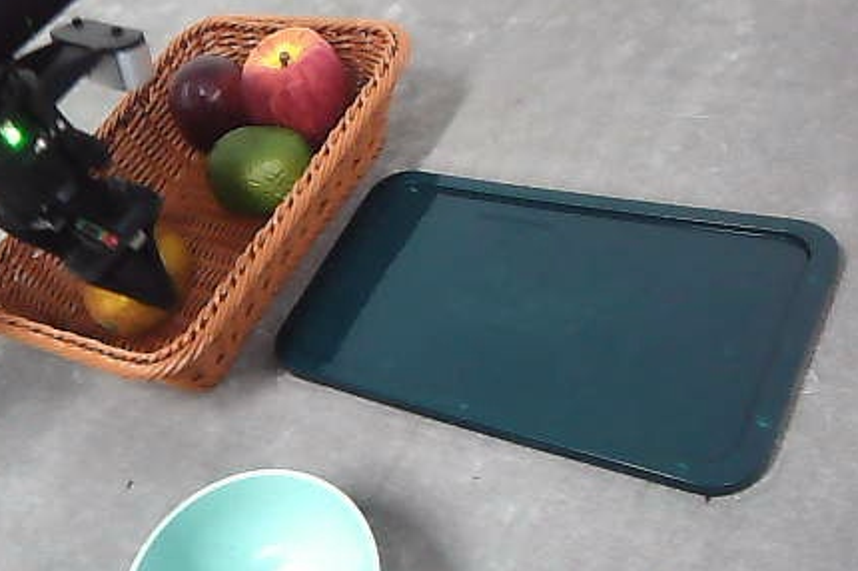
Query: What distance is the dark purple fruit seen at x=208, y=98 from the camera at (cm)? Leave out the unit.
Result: 59.3
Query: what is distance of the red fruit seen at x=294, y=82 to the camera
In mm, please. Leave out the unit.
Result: 554
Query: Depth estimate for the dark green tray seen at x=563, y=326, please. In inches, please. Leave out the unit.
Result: 18.5
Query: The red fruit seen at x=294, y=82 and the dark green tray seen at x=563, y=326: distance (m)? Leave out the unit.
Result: 0.227
